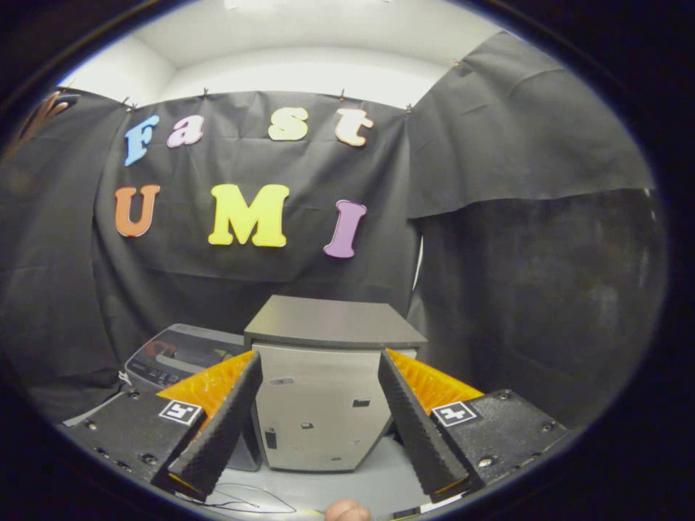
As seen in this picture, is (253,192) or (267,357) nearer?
(267,357)

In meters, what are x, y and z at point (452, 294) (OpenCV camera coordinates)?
(0.350, 0.128, 0.714)

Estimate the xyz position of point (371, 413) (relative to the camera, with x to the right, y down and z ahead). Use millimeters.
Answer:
(67, 404, 424)

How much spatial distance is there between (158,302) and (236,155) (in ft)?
2.957

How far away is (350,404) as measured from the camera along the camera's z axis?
1.354ft

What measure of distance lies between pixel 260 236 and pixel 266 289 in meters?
0.259

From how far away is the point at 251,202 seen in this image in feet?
2.897

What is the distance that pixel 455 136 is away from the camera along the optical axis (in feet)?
1.885

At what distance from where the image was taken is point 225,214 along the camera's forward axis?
0.872 metres

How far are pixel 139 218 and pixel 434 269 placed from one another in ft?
4.485

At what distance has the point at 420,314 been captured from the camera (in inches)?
34.27

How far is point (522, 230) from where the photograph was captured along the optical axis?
0.430m

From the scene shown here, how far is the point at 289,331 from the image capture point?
0.398m

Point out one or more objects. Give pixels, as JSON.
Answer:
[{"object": "black cloth wall", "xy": [530, 289]}, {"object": "ceiling", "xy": [300, 26]}]

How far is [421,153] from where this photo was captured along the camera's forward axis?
2.630 ft

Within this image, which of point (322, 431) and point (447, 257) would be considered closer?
point (322, 431)

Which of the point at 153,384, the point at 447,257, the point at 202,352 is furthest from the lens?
the point at 447,257

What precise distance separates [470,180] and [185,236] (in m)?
1.114
